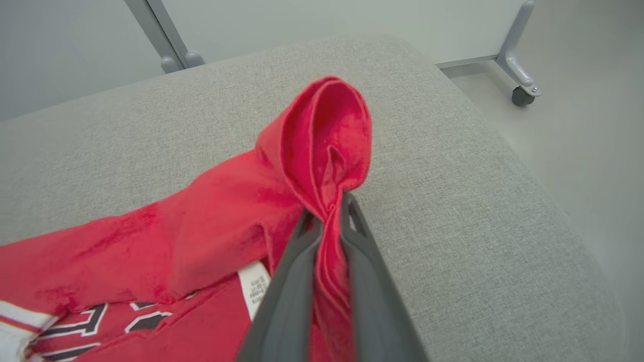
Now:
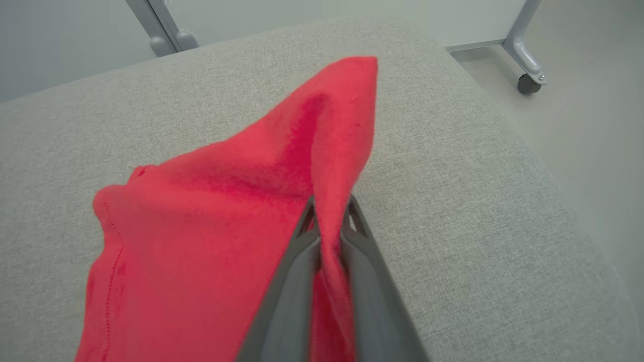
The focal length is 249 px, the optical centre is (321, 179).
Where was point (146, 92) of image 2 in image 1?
[155, 103]
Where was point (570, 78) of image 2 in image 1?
[564, 90]
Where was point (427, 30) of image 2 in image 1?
[421, 48]
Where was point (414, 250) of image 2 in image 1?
[397, 239]
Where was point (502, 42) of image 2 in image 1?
[495, 57]
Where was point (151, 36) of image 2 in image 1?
[161, 56]
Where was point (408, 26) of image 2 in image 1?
[396, 42]
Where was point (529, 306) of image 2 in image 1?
[508, 292]
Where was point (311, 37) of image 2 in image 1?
[306, 54]
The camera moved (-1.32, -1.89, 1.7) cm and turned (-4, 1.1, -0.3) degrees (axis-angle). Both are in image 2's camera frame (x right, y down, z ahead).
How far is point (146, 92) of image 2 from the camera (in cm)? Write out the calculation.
Match in image 1: (155, 103)
Lens distortion: small
With the camera's turn undone = (155, 103) rotated by (4, -1.1, 0.3) degrees = (144, 81)
Parallax in y = 81 - 92 = -11 px
Pixels from centre = 81 - 179 = -98 px
Depth = (focal length * move down - pixels from centre * move ahead) / parallax = (249 * (-1.89) - (-98) * 1.7) / (-11) = (-470.61 - (-166.6)) / (-11) = -304.01 / (-11) = 27.6 cm
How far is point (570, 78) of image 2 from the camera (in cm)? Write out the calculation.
Match in image 1: (564, 90)
Lens distortion: too large to triangulate
Depth by eye: about 81.4 cm
